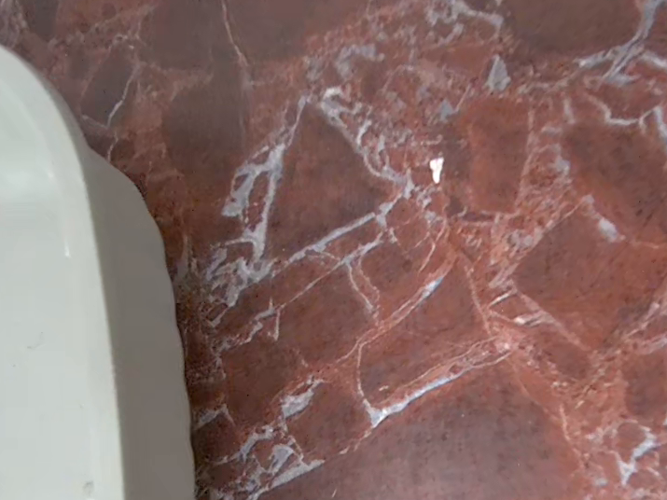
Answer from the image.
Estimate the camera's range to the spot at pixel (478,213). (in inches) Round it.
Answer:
The depth is 8 inches.
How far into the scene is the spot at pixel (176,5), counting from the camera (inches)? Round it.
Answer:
Roughly 9 inches.
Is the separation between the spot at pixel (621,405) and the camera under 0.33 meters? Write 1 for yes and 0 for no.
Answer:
1
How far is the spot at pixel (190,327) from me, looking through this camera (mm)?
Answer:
It's 224 millimeters away.
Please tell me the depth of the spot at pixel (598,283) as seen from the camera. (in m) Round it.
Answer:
0.18 meters, roughly.
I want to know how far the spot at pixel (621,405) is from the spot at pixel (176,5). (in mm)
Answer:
186 millimeters
